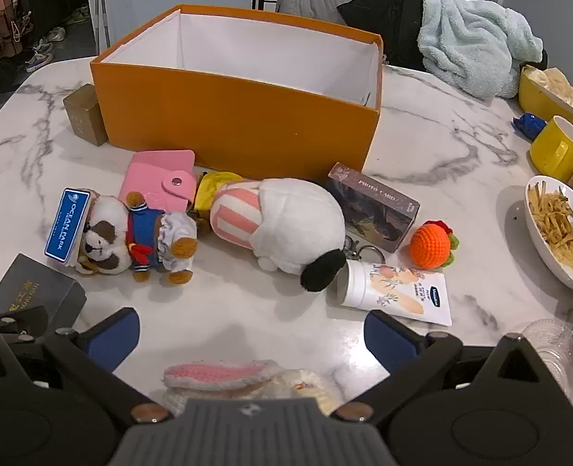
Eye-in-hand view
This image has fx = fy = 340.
Tell me the distance between the camera and the black ear located at [324, 271]. Answer in mm. Number only.
264
Measure how far the pink snap-button wallet located at [161, 182] and the blue sailor suit located at [136, 237] are from each other. Answer in mm. Number only.
91
Could you tell me how far apart the black ear located at [324, 271] and the big orange cardboard box located at [239, 119] really are (mm)? Number only.
160
I'd like to know how much farther the big orange cardboard box located at [239, 119] is than the blue sailor suit located at [136, 237] from where the camera is. Answer in mm. Number only.
56
Tell me the distance between the camera and the dark photo-card box located at [373, 205]. Answer in mm. Number only.
305
If you measured straight from the dark photo-card box located at [373, 205] to the white tube located at [389, 295] with a ruler, what would you get (mm)? Number only.
80
